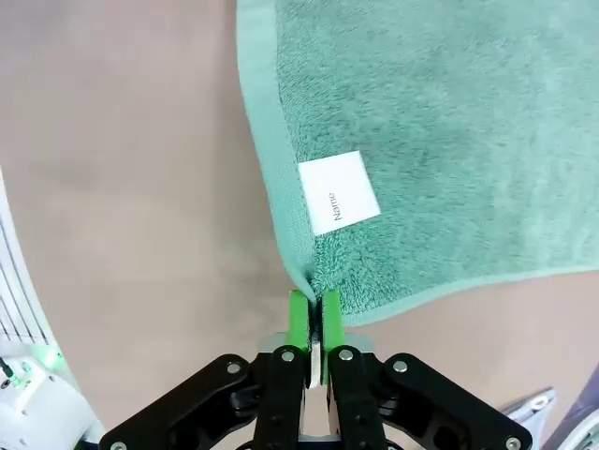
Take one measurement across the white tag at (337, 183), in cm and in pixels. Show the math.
Physical size ≈ 3.8 cm
Edge pixels: (331, 156), (347, 225)
Size in pixels = √((347 - 331)² + (225 - 156)²) = 71 px
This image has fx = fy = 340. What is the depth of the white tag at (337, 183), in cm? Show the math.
Depth = focal length · physical size / size in pixels = 340 · 3.8 / 71 = 18.2 cm
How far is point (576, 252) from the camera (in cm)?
21.9
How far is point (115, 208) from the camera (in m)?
0.18
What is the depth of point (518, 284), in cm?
22.3
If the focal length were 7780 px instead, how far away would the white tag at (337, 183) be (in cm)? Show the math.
Depth = focal length · physical size / size in pixels = 7780 · 3.8 / 71 = 416.4 cm
